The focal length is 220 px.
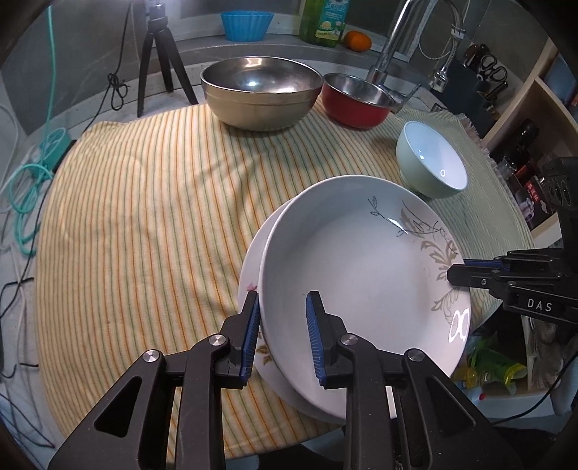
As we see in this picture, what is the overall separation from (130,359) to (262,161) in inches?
8.72

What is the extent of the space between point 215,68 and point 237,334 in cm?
28.5

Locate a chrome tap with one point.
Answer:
(393,47)

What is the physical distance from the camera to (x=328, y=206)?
6.20 inches

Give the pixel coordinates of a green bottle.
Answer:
[325, 21]

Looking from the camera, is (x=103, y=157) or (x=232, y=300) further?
(x=103, y=157)

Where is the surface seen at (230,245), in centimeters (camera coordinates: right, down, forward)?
(-4.3, 0.4, 17.4)

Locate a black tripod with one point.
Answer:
(158, 61)

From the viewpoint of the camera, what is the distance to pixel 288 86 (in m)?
0.242

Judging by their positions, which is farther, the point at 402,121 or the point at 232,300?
the point at 402,121

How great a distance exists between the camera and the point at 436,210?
242 mm

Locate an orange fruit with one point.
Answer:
(357, 40)

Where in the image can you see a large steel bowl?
(260, 90)

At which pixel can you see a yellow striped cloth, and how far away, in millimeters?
[144, 216], 174 millimeters

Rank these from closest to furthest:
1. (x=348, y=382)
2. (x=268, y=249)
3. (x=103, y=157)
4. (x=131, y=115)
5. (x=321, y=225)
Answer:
1. (x=348, y=382)
2. (x=268, y=249)
3. (x=321, y=225)
4. (x=103, y=157)
5. (x=131, y=115)

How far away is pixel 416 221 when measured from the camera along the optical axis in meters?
0.170

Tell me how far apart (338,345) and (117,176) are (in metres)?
0.260

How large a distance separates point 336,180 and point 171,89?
0.397 m

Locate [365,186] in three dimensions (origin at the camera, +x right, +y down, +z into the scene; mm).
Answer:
(63, -42, 163)

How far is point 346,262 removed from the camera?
0.536 feet

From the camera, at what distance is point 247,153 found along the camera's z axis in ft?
0.727

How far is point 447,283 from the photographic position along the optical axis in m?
0.152

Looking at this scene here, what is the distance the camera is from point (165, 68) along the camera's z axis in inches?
10.27
